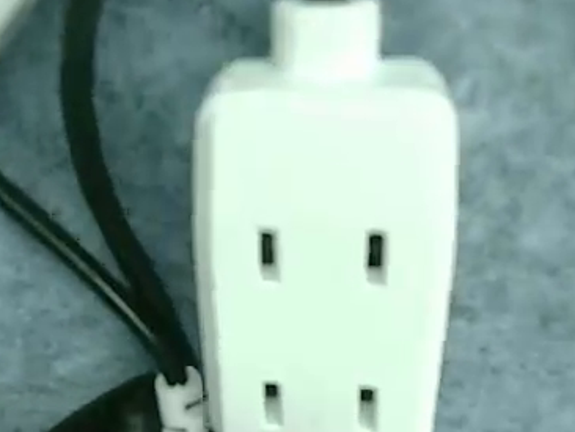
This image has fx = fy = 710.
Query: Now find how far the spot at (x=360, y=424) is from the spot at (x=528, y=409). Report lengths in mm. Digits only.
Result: 32
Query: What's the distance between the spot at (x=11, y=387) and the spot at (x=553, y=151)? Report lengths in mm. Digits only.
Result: 84
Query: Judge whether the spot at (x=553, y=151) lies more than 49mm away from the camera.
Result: Yes.
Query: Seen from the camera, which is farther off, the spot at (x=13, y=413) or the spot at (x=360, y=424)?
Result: spot at (x=13, y=413)
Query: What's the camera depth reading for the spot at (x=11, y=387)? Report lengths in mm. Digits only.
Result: 106
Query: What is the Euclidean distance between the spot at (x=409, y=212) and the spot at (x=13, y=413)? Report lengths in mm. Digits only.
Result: 73
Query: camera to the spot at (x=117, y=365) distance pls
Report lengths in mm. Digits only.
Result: 104
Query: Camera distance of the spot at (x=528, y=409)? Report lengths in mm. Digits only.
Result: 107
